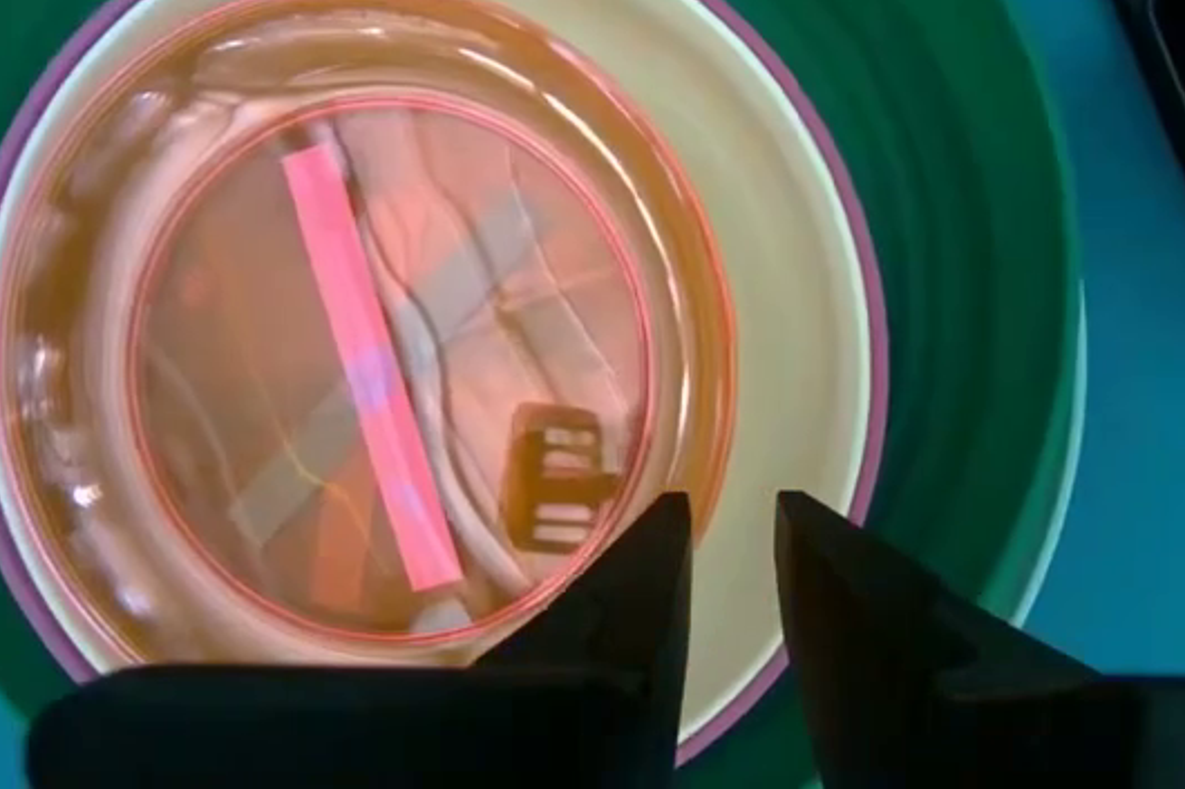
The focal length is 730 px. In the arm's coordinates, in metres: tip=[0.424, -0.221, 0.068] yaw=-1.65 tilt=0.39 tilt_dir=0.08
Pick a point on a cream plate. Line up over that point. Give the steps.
Cream plate: pixel (801, 320)
Going straight down, the gripper lands at: (723, 494)
Gap right in the image ≈ 0.015 m
Gap up in the image ≈ 0.035 m
Image right, in the arm's axes = (cos(yaw), sin(yaw)) = (cos(-1.65), sin(-1.65)) = (-0.079, -0.997)
Image up, in the arm's axes = (-sin(yaw), cos(yaw)) = (0.997, -0.079)
Move = gap right × image right + gap up × image up = 0.015 × (-0.079, -0.997) + 0.035 × (0.997, -0.079) = (0.034, -0.018) m
Goal = tip + move = (0.424, -0.221) + (0.034, -0.018) = (0.458, -0.239) m
Length of the move = √(0.034² + (-0.018)²) = 0.038 m
Lined up before moving (within 0.02 m)? 0.038 ≥ 0.02, so no
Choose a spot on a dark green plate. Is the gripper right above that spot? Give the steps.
Dark green plate: pixel (969, 251)
Going straight down, the gripper lands at: (723, 494)
Gap right in the image ≈ 0.051 m
Gap up in the image ≈ 0.050 m
Image right, in the arm's axes = (cos(yaw), sin(yaw)) = (cos(-1.65), sin(-1.65)) = (-0.079, -0.997)
Image up, in the arm's axes = (-sin(yaw), cos(yaw)) = (0.997, -0.079)
Move = gap right × image right + gap up × image up = 0.051 × (-0.079, -0.997) + 0.050 × (0.997, -0.079) = (0.046, -0.055) m
Goal = tip + move = (0.424, -0.221) + (0.046, -0.055) = (0.470, -0.276) m
Length of the move = √(0.046² + (-0.055)²) = 0.072 m
Lined up (within 0.02 m)? 0.072 ≥ 0.02, so no
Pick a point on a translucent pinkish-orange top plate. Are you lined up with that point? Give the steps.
Translucent pinkish-orange top plate: pixel (387, 340)
Going straight down, the gripper lands at: (723, 494)
Gap right in the image ≈ -0.071 m
Gap up in the image ≈ 0.033 m
Image right, in the arm's axes = (cos(yaw), sin(yaw)) = (cos(-1.65), sin(-1.65)) = (-0.079, -0.997)
Image up, in the arm's axes = (-sin(yaw), cos(yaw)) = (0.997, -0.079)
Move = gap right × image right + gap up × image up = -0.071 × (-0.079, -0.997) + 0.033 × (0.997, -0.079) = (0.039, 0.068) m
Goal = tip + move = (0.424, -0.221) + (0.039, 0.068) = (0.463, -0.153) m
Length of the move = √(0.039² + 0.068²) = 0.078 m
Lined up (within 0.02 m)? 0.078 ≥ 0.02, so no
